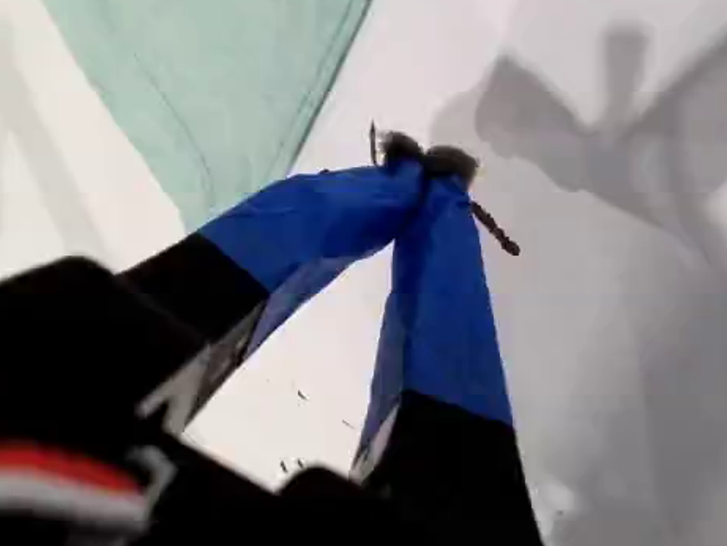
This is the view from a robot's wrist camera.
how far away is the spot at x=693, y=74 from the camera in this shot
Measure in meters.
0.145
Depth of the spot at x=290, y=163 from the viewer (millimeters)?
235
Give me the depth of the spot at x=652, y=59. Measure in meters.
0.150
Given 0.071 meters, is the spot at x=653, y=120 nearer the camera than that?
No
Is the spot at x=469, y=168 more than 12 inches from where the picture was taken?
No
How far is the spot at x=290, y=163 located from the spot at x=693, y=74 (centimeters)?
12.4
